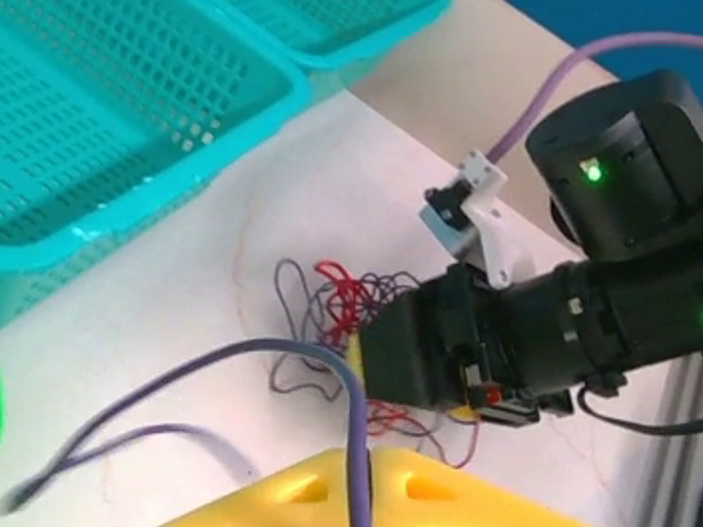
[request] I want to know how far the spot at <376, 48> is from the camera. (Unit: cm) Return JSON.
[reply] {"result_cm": 56.7}
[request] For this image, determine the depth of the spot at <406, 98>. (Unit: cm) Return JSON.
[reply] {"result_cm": 77.0}
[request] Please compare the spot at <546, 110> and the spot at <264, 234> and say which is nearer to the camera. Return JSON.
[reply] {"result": "spot at <264, 234>"}
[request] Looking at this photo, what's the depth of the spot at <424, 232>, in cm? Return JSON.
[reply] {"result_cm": 61.5}
